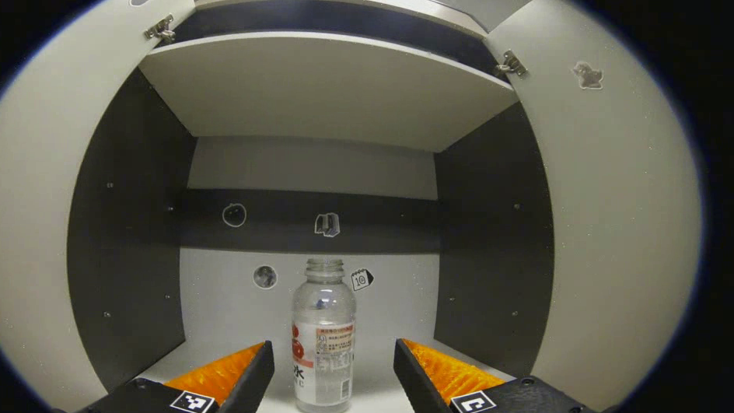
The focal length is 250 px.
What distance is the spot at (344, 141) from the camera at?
approximately 44.1 cm
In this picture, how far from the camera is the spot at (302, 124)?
approximately 37.9 cm
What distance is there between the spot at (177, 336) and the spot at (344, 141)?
approximately 48.2 cm
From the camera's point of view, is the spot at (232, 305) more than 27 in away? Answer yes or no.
no
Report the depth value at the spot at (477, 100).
approximately 29.9 cm
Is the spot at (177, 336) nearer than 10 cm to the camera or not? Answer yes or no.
no
